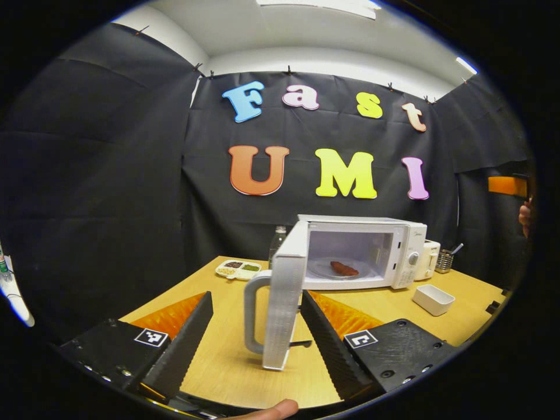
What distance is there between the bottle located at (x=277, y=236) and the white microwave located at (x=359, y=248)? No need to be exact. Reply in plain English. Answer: Straight-line distance, the bottle located at (x=277, y=236) to the white microwave located at (x=359, y=248): 14 in.
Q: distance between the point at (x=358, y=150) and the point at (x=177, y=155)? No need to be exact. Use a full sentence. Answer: The real-world distance between the point at (x=358, y=150) and the point at (x=177, y=155) is approximately 38 in.
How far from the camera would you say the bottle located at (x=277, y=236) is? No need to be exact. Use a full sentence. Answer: The bottle located at (x=277, y=236) sits 21 in from the camera.
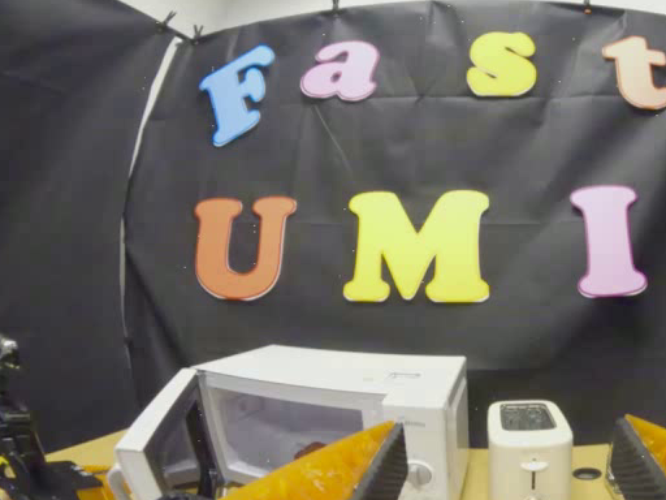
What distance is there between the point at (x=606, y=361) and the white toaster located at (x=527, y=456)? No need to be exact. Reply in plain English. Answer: Straight-line distance, the point at (x=606, y=361) to the white toaster located at (x=527, y=456): 19 in.
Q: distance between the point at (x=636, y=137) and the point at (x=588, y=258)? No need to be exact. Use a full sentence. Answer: The real-world distance between the point at (x=636, y=137) and the point at (x=588, y=258) is approximately 16 in.
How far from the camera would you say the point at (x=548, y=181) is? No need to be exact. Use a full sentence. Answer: The point at (x=548, y=181) sits 35 in from the camera.
